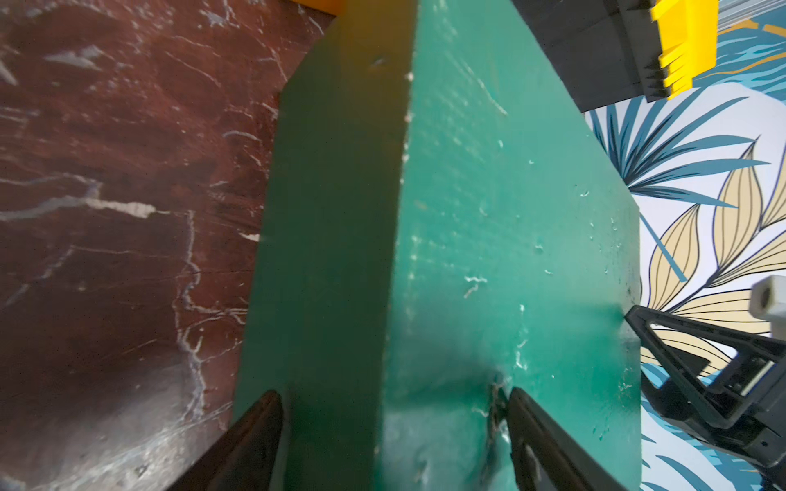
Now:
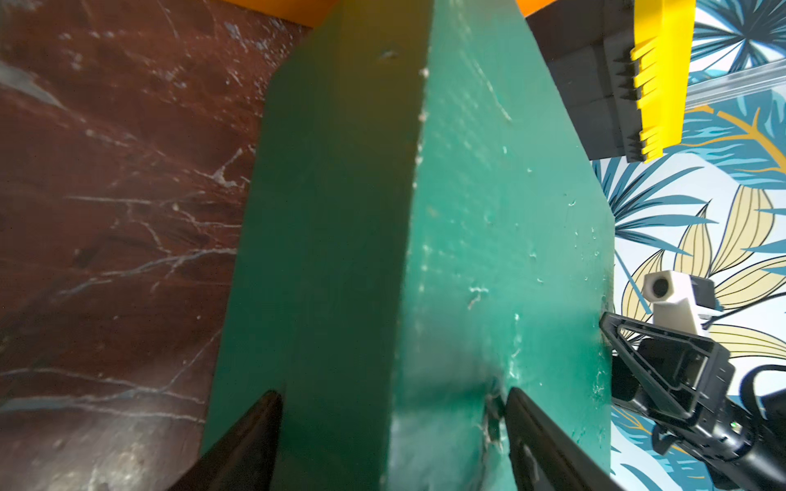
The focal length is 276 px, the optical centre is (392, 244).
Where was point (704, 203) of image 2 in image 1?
[750, 141]
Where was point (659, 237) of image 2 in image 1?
[693, 190]
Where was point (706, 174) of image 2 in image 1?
[752, 104]
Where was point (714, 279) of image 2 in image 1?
[766, 233]
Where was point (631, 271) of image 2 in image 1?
[660, 233]
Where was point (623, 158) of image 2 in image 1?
[643, 98]
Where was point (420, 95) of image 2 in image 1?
moved
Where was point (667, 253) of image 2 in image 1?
[704, 207]
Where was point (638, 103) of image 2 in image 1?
[652, 13]
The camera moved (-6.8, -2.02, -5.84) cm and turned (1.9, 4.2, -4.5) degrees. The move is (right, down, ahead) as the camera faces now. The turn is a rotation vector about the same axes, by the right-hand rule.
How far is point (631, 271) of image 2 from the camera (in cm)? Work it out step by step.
Same point in image 1: (660, 233)
Lens distortion: small
With the camera's turn undone = (660, 233) rotated by (-1.9, -4.2, 4.5) degrees = (623, 262)
Disparity in y = 262 - 271 = -9 px, too small to triangulate
Depth ~ 63.4 cm
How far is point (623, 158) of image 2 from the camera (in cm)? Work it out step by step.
Same point in image 1: (643, 98)
Lens distortion: small, but non-square pixels can throw off triangulation
Depth ~ 67.9 cm
